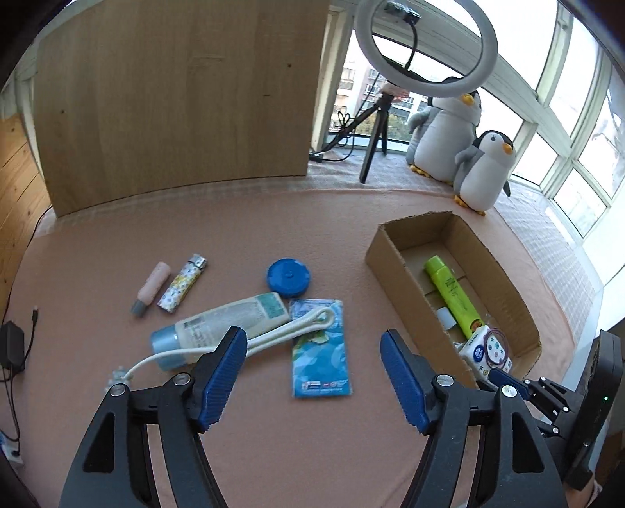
does the point at (325, 282) sit further than 0.6m away from the lens
No.

Taking 0.2m as the threshold, is the point at (333, 103) beyond it from the camera?
Yes.

Does the point at (182, 233) sit beyond the 0.6m mark from the camera?
No.

Tell me the distance between the point at (356, 74) and the point at (182, 233). Measure in m.
0.484m.

what depth is the point at (356, 74) at
Measure in m.
0.404m.

Would you say the point at (229, 92) or the point at (490, 146) is farther from the camera?
The point at (490, 146).

